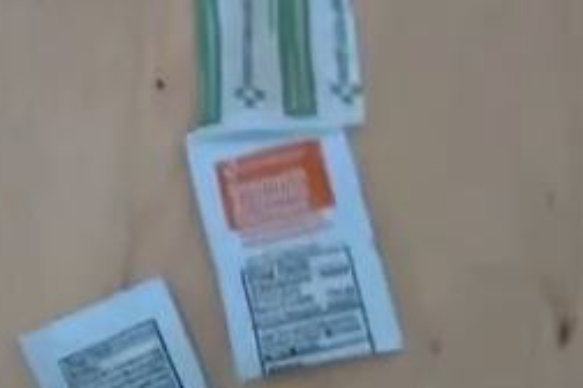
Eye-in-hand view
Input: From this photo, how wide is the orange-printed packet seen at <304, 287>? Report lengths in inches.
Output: Roughly 1.2 inches.
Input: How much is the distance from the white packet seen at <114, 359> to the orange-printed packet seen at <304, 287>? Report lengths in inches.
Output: Roughly 1.6 inches.
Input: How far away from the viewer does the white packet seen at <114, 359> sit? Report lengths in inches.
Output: Roughly 5.9 inches.
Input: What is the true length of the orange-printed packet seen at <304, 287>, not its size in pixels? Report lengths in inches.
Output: Roughly 1.8 inches.
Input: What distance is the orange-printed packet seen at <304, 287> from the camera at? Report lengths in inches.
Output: Roughly 5.8 inches.
